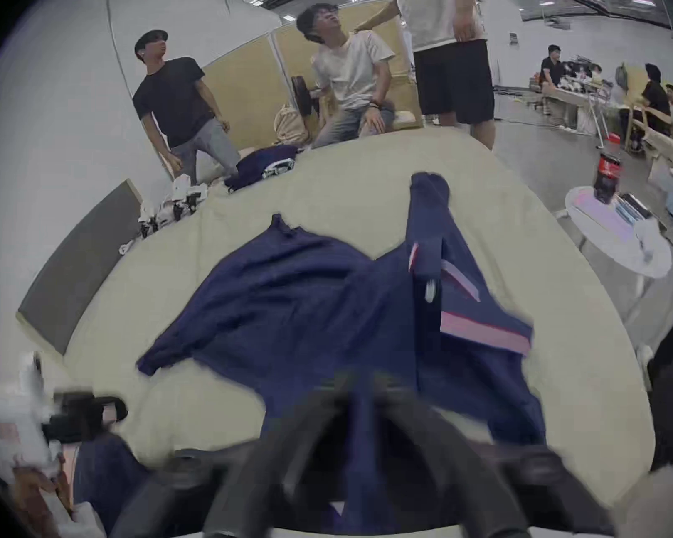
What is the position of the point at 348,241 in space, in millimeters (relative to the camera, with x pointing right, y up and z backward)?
(21, 49, -420)

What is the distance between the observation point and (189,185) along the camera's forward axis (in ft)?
3.27

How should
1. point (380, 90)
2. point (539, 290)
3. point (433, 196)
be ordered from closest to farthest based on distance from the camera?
1. point (539, 290)
2. point (433, 196)
3. point (380, 90)

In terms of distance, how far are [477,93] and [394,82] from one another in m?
0.55

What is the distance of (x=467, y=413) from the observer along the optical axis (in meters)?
0.17

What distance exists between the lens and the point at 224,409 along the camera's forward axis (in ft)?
0.85

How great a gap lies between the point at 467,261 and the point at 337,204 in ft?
1.09

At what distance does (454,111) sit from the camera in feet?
2.81

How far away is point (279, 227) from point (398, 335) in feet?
1.18

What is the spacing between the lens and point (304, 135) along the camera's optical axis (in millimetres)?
1763

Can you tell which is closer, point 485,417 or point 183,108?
point 485,417

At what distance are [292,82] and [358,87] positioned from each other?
0.69 metres

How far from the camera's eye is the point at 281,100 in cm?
167.4

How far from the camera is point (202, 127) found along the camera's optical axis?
3.936ft

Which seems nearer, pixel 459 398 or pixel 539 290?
pixel 459 398

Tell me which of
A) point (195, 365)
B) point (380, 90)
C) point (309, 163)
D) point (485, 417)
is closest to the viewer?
point (485, 417)

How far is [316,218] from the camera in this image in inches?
20.35

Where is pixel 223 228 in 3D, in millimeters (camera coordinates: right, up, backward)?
(-342, 122, -663)

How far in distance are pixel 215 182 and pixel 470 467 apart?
5.528 feet

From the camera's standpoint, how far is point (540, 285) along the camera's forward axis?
0.765 ft

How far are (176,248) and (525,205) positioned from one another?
100.3 cm

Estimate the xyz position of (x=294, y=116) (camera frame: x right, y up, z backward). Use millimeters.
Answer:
(-372, 1248, -1678)
